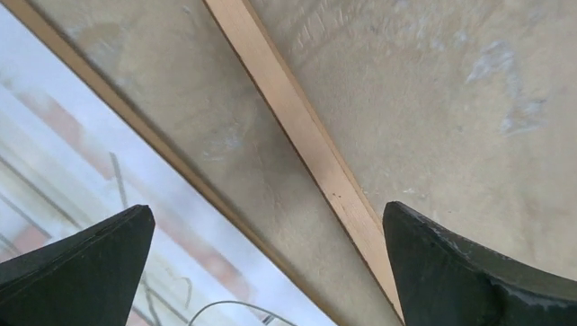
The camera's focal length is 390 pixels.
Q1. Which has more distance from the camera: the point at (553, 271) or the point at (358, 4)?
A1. The point at (553, 271)

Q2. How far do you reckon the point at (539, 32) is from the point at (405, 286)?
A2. About 18.3 cm

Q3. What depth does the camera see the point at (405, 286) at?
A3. About 12.4 cm

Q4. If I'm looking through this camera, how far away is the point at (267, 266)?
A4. About 21.2 cm

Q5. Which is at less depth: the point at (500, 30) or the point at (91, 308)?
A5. The point at (91, 308)

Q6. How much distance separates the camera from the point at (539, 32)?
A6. About 21.8 cm

